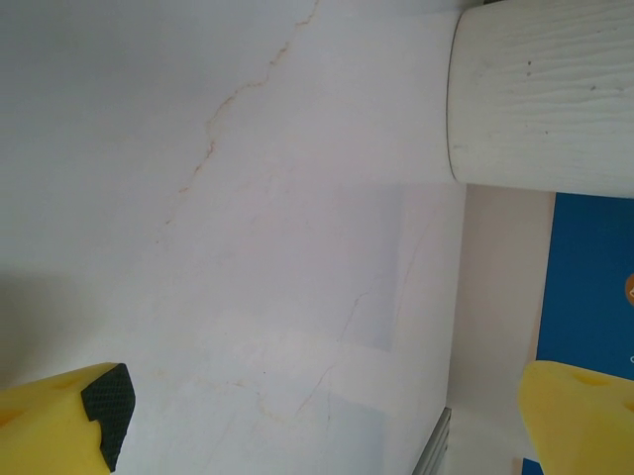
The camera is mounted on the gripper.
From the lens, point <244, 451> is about 170 mm away.
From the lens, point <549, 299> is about 624 mm away.
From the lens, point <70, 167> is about 96 mm away.
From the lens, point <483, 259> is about 668 mm away.
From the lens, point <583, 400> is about 71 mm away.
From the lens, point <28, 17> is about 85 mm away.
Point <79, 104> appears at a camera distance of 96 mm.
